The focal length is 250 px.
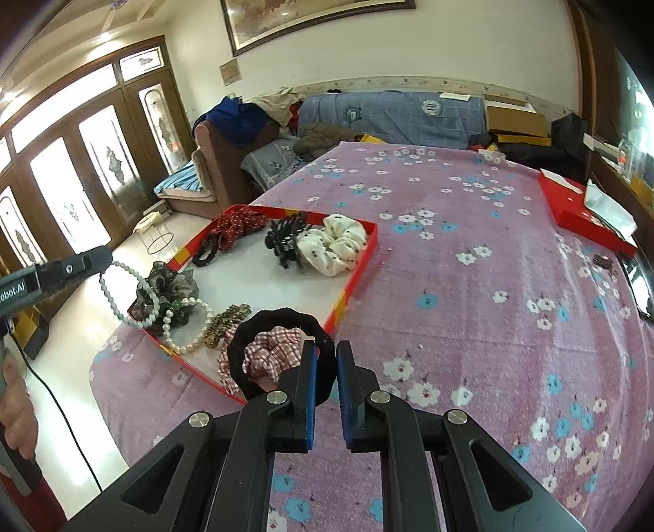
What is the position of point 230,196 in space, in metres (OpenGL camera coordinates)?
(-0.715, 0.664, -1.766)

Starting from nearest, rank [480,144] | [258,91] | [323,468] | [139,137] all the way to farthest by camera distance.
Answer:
[323,468] < [480,144] < [258,91] < [139,137]

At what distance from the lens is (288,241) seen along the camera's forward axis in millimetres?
304

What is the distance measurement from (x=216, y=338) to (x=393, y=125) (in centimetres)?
168.5

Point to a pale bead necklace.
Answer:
(122, 294)

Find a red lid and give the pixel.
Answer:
[580,212]

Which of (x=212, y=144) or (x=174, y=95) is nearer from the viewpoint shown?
(x=212, y=144)

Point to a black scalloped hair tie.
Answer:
(261,323)

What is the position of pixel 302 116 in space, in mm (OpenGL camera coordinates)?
(-169, 1351, -1721)

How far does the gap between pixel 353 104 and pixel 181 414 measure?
1943 millimetres

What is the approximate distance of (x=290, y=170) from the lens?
1.56 metres

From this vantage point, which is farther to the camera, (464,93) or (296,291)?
(464,93)

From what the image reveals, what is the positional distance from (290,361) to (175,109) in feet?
13.12

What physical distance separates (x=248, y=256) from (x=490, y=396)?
1.106ft

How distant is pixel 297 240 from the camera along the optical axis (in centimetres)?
30.1

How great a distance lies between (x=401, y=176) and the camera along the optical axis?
18.96 inches

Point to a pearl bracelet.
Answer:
(192, 323)

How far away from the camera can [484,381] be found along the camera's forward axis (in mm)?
179

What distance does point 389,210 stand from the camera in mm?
391

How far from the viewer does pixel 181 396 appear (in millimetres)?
213

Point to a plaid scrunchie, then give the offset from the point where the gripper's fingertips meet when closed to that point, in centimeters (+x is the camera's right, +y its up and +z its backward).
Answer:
(270, 352), offset (-4.6, -2.4, -7.7)

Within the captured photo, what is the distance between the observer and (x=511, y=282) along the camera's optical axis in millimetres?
247
